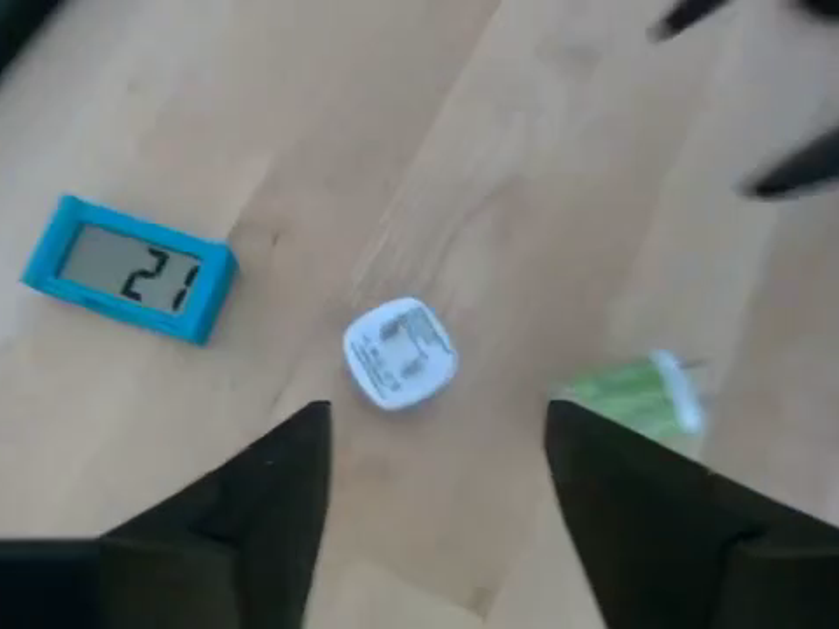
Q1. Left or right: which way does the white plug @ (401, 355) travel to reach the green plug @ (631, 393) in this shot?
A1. right

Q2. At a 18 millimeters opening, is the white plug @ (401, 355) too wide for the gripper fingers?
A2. yes

